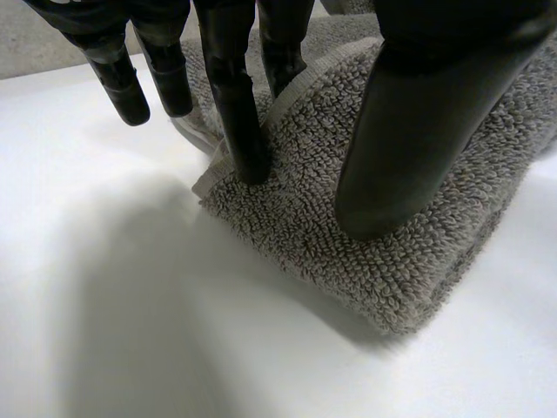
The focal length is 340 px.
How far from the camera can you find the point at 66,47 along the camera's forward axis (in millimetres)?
562

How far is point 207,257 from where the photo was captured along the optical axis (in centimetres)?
24.8

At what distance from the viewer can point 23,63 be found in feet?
1.76

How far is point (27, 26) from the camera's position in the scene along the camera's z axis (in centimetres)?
52.2

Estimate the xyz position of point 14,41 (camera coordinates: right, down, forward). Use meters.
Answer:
(-0.407, -0.262, 0.521)

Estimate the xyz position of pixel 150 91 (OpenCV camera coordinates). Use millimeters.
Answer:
(-174, -164, 461)

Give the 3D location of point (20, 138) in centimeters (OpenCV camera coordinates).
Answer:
(-28.1, -8.0, 36.7)

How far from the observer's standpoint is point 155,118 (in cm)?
39.5

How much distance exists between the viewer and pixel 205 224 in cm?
27.0

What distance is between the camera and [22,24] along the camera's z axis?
0.52 m

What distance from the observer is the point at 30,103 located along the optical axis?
17.43 inches

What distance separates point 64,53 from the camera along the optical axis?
56.4 cm
